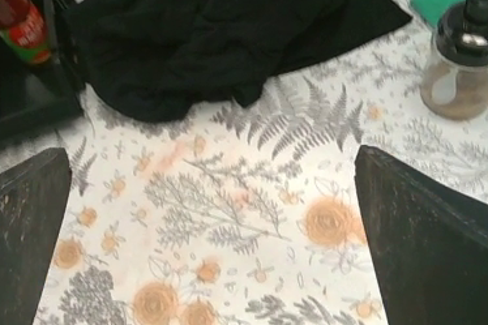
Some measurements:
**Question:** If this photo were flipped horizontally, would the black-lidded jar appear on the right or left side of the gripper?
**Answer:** left

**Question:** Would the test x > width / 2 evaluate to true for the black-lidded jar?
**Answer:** yes

